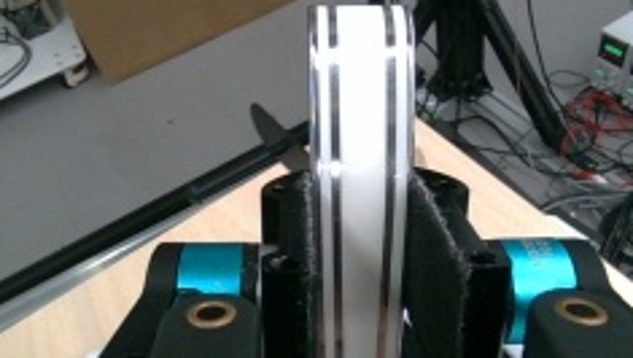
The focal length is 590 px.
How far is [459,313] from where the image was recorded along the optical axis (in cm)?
7.7

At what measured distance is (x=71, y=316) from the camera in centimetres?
45.0

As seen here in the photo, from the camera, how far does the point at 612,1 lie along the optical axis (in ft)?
5.303

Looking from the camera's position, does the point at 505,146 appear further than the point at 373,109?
Yes

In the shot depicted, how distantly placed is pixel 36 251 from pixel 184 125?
48.8 cm

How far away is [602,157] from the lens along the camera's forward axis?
47.72 inches

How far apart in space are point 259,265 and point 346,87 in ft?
0.111

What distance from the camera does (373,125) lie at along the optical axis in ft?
0.316

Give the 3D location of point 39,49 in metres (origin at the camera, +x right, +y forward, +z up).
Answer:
(-0.866, 1.809, 0.404)

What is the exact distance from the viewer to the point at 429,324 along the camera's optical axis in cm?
8.9

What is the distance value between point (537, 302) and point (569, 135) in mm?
1276

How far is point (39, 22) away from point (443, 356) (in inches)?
81.55

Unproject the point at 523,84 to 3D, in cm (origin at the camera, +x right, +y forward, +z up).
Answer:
(42.2, 121.1, 19.2)

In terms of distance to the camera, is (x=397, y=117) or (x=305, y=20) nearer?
(x=397, y=117)

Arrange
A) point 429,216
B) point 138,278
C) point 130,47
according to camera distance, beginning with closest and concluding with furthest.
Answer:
point 429,216 → point 138,278 → point 130,47

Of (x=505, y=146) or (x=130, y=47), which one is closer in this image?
(x=505, y=146)

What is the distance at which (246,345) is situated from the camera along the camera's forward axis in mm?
63

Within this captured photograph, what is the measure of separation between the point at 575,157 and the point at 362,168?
48.76 inches

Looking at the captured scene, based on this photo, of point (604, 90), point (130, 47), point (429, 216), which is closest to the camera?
point (429, 216)

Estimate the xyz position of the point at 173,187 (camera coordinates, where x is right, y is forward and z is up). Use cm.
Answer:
(-34.7, 141.4, -2.0)

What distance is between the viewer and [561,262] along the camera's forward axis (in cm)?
8.0

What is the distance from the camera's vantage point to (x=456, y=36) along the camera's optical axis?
4.237ft
